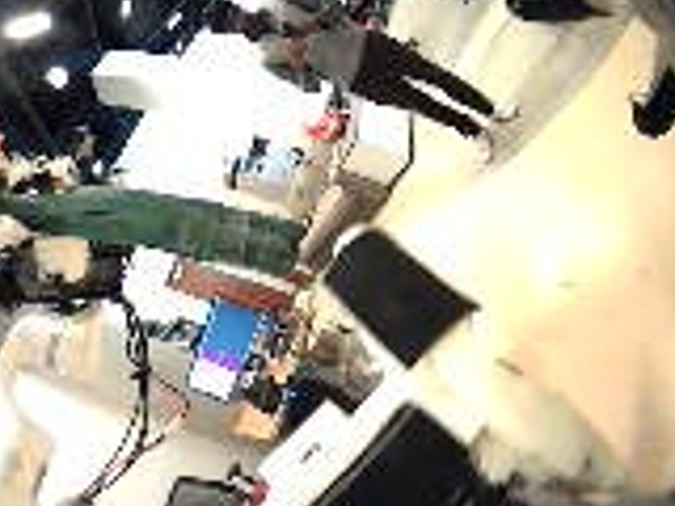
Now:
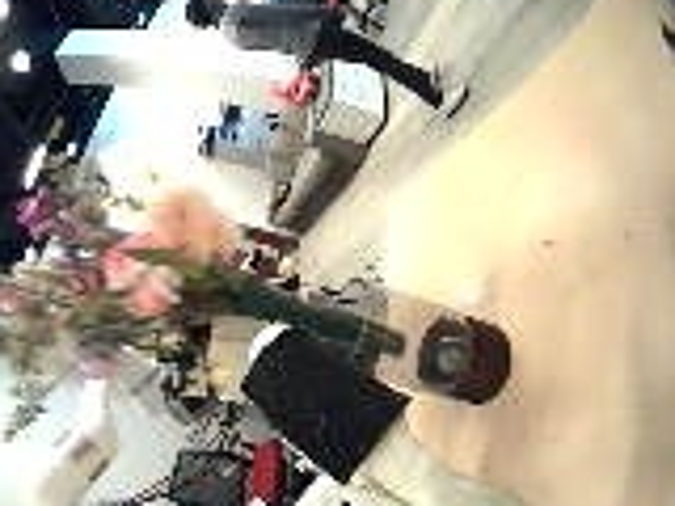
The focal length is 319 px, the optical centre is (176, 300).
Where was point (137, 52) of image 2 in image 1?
[171, 78]
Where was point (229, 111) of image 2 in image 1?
[256, 144]
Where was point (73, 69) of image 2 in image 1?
[108, 90]
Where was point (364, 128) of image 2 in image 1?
[389, 169]
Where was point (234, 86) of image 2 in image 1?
[263, 119]
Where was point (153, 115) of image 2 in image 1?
[182, 143]
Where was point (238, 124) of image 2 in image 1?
[263, 157]
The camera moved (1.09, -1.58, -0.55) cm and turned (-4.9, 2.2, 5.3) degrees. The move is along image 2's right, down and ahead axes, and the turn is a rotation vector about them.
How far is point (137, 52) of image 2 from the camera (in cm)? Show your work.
Match in image 1: (171, 78)
Lens distortion: too large to triangulate
Estimated depth ≈ 316.3 cm
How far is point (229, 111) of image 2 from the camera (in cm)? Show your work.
Match in image 1: (256, 144)
Lens distortion: too large to triangulate
Estimated depth ≈ 391.8 cm
